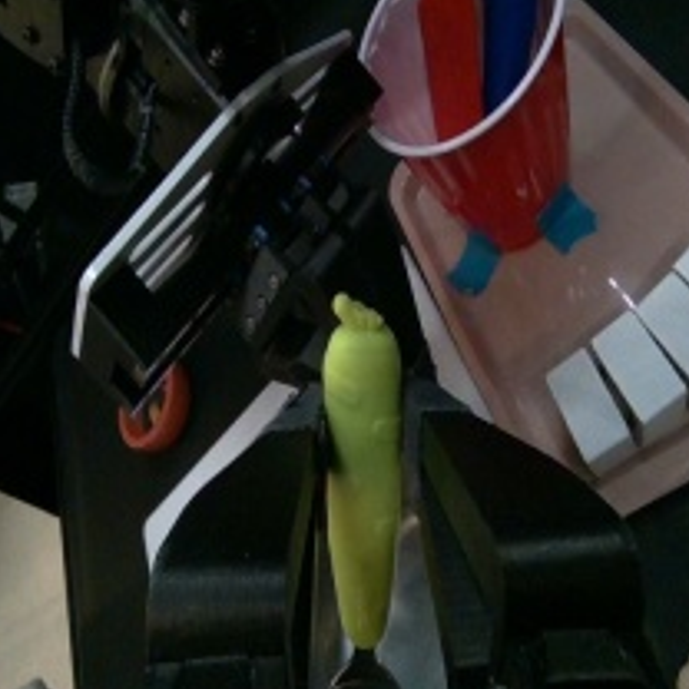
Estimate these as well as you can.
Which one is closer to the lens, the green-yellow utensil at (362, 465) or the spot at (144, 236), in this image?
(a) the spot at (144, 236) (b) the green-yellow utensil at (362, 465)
(b) the green-yellow utensil at (362, 465)
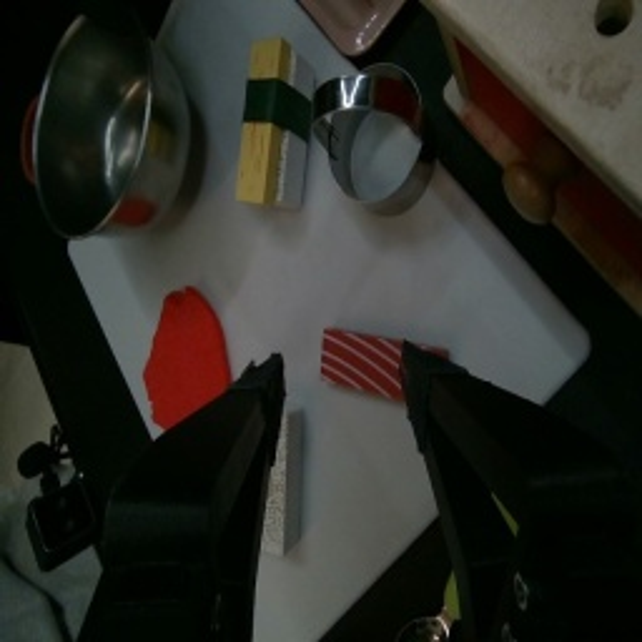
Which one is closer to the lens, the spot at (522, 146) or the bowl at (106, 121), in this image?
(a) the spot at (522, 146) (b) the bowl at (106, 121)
(a) the spot at (522, 146)
